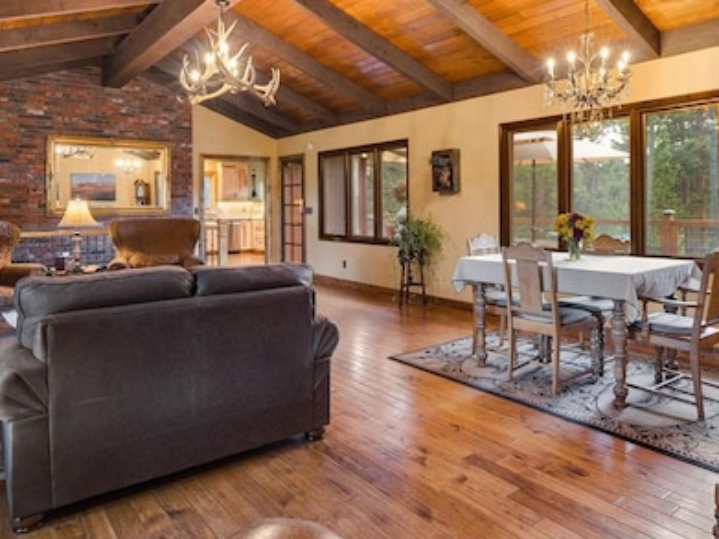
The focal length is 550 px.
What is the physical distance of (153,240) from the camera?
6097 mm

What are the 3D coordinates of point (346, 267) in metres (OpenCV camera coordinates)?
(-0.19, -0.05, 8.32)

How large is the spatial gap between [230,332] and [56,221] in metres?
6.01

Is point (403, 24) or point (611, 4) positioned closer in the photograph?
point (611, 4)

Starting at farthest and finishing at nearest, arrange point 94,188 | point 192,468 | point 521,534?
1. point 94,188
2. point 192,468
3. point 521,534

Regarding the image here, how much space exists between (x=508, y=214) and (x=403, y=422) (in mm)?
3316

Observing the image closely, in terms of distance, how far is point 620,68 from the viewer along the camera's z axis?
3355 millimetres

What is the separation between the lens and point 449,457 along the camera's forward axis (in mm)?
2720

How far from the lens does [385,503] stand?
7.62 ft

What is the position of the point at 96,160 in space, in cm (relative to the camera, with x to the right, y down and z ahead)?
(-362, -151, 756)

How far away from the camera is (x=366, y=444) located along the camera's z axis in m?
2.86

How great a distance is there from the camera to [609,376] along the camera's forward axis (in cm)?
389

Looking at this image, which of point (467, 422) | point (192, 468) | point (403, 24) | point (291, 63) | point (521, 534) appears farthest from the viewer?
point (291, 63)

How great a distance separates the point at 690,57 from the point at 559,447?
3384 millimetres

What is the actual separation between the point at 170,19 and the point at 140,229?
89.2 inches

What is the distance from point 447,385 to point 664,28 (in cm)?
342

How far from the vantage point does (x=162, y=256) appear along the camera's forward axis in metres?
6.11

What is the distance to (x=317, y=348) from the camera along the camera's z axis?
279 centimetres

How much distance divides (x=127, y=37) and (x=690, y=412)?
21.4 ft

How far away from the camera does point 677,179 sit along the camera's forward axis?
4470 mm

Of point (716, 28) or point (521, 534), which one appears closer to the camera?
point (521, 534)

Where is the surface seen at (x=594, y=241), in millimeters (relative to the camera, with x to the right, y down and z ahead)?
(2010, -246, 4640)

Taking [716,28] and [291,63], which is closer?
[716,28]
